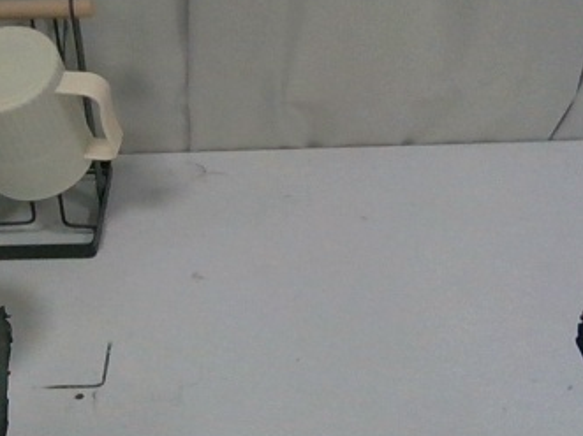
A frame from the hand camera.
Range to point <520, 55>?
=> Close to 0.598 meters.
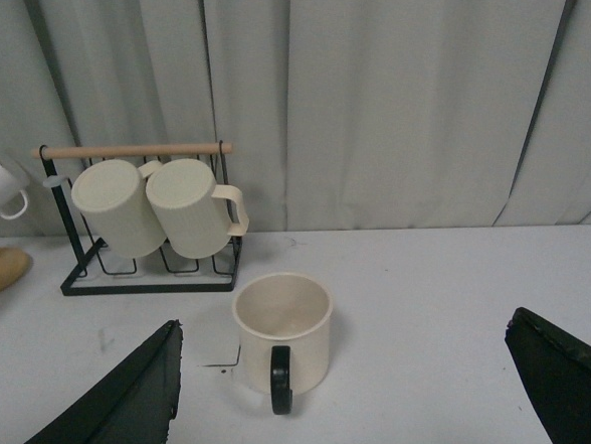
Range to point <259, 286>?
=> Close to 0.405 meters.
